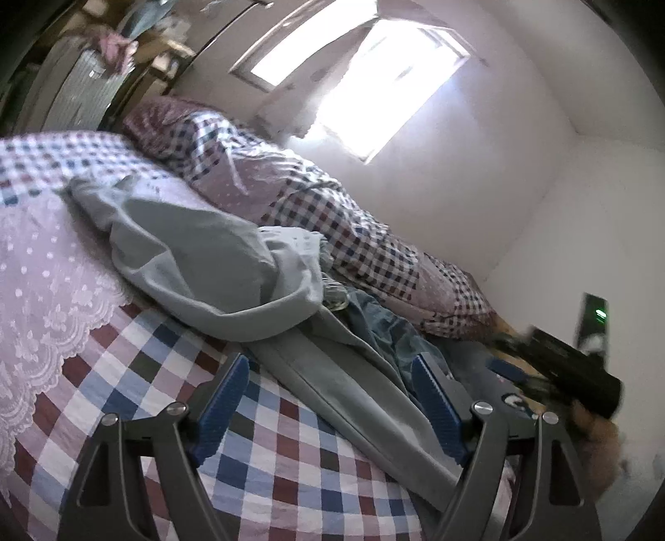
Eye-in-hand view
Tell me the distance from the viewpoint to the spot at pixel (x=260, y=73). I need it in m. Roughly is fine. 1.0
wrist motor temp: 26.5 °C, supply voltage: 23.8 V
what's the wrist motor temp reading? 26.5 °C
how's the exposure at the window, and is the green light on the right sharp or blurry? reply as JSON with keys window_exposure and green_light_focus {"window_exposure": "overexposed", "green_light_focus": "blurry"}
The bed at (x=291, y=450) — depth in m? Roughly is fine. 0.2
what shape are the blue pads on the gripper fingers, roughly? roughly rectangular
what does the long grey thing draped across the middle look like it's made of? It looks like soft woven or knit fabric.
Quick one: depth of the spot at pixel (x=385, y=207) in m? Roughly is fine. 1.4
